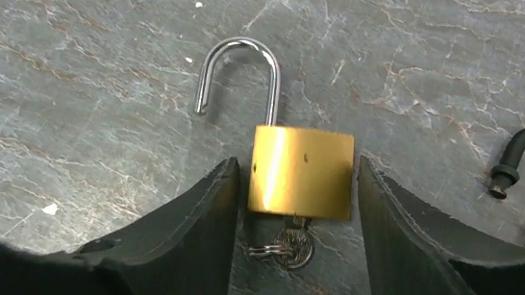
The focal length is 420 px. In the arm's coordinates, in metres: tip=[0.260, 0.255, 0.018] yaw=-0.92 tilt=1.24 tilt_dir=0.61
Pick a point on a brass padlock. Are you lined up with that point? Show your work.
Brass padlock: at (300, 183)
Spot straight below the gripper: (299, 167)
Error right in the image ≈ 0.000 m
Error up in the image ≈ -0.007 m
Image right, in the arm's axes = (cos(yaw), sin(yaw)) = (cos(-0.92), sin(-0.92)) = (0.606, -0.796)
Image up, in the arm's axes = (-sin(yaw), cos(yaw)) = (0.796, 0.606)
Move = error right × image right + error up × image up = 0.000 × (0.606, -0.796) + (-0.007) × (0.796, 0.606) = (-0.006, -0.004) m
Target = tip + move = (0.260, 0.255) + (-0.006, -0.004) = (0.254, 0.251) m
Length of the move = √((-0.006)² + (-0.004)²) = 0.007 m
Lined up (within 0.02 m)? 0.007 < 0.02, so yes
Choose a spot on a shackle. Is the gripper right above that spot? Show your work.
Shackle: at (237, 41)
Spot straight below the gripper: (299, 167)
Error right in the image ≈ -0.025 m
Error up in the image ≈ 0.053 m
Image right, in the arm's axes = (cos(yaw), sin(yaw)) = (cos(-0.92), sin(-0.92)) = (0.606, -0.796)
Image up, in the arm's axes = (-sin(yaw), cos(yaw)) = (0.796, 0.606)
Move = error right × image right + error up × image up = -0.025 × (0.606, -0.796) + 0.053 × (0.796, 0.606) = (0.027, 0.052) m
Target = tip + move = (0.260, 0.255) + (0.027, 0.052) = (0.287, 0.307) m
Length of the move = √(0.027² + 0.052²) = 0.059 m
Lined up (within 0.02 m)? 0.059 ≥ 0.02, so no
